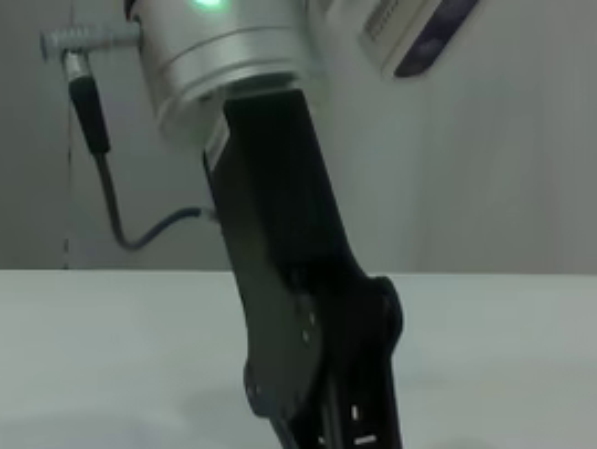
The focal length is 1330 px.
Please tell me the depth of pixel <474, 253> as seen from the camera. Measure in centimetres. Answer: 150.2 cm.
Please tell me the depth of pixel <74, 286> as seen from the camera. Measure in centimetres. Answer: 75.1 cm.
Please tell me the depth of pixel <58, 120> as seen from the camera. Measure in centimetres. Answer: 193.7 cm.
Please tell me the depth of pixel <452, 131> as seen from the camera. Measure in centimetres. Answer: 155.2 cm.
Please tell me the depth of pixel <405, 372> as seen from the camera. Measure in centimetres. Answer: 68.2 cm.
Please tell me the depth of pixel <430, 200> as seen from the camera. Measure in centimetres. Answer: 160.7 cm.
